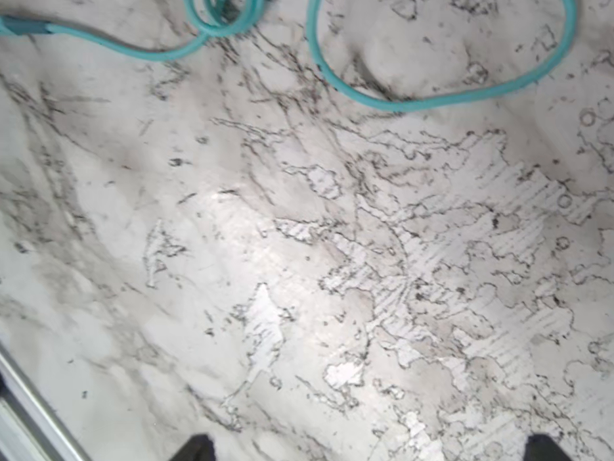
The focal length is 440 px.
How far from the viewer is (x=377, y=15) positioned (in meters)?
0.17

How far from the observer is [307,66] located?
7.35 inches

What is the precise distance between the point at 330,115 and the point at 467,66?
0.194ft

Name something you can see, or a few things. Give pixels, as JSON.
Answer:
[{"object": "teal cable", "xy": [438, 37]}]

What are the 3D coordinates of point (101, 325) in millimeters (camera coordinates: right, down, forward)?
(-99, 43, 238)

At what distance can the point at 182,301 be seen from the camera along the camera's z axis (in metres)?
0.22

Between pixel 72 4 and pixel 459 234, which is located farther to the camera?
pixel 72 4

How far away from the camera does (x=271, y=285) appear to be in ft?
0.68

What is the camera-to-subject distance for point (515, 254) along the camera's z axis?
172 mm

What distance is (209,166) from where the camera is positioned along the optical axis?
0.681 ft

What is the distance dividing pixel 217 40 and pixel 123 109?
5.4 cm

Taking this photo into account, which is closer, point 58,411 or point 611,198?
point 611,198

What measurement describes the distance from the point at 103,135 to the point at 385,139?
0.13m

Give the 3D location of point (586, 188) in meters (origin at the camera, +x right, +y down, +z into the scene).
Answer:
(0.110, -0.016, 0.159)

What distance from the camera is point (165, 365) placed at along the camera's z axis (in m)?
0.23

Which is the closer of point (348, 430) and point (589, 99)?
point (589, 99)

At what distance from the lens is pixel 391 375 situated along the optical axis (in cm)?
19.6
